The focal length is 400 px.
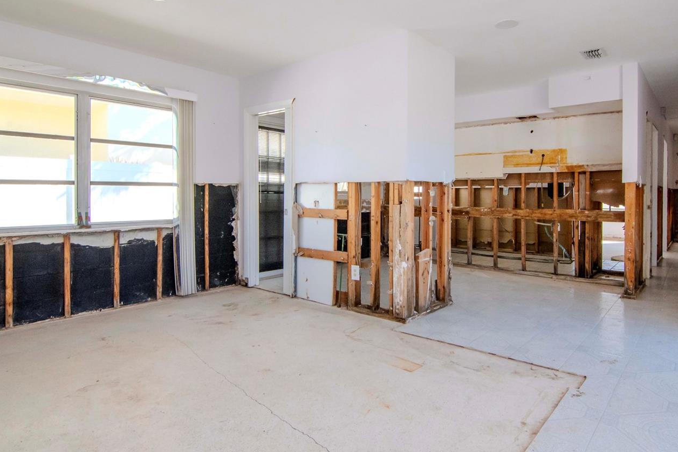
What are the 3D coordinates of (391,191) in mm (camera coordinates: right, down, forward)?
(532, -343, 3967)

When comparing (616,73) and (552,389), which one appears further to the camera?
(616,73)

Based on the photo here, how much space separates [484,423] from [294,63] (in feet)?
14.1

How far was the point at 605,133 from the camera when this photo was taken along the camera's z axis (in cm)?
554

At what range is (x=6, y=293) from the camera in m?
4.00

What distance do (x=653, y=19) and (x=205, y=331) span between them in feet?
16.4

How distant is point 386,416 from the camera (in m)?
2.30

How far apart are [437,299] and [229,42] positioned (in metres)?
3.63

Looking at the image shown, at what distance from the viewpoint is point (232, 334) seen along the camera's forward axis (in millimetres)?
3725

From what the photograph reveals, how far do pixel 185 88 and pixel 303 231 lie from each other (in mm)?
2365

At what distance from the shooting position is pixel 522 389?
2555mm

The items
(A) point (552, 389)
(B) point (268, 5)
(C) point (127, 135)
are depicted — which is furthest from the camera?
(C) point (127, 135)

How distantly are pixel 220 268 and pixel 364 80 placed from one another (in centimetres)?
310

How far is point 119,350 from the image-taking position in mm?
3401

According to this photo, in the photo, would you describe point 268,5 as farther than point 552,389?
Yes

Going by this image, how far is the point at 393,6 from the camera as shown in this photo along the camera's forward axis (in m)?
3.33

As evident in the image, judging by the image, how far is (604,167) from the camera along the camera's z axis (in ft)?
18.1

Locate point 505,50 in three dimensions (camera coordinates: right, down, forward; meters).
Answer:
(1.86, -1.96, 4.30)

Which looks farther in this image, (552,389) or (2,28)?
(2,28)

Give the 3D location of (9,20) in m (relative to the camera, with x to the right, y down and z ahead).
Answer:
(-3.06, -1.92, 3.84)

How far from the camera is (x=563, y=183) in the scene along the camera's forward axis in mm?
6670

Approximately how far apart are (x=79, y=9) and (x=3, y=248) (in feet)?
7.53

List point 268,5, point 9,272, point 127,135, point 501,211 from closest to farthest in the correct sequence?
point 268,5 < point 9,272 < point 127,135 < point 501,211
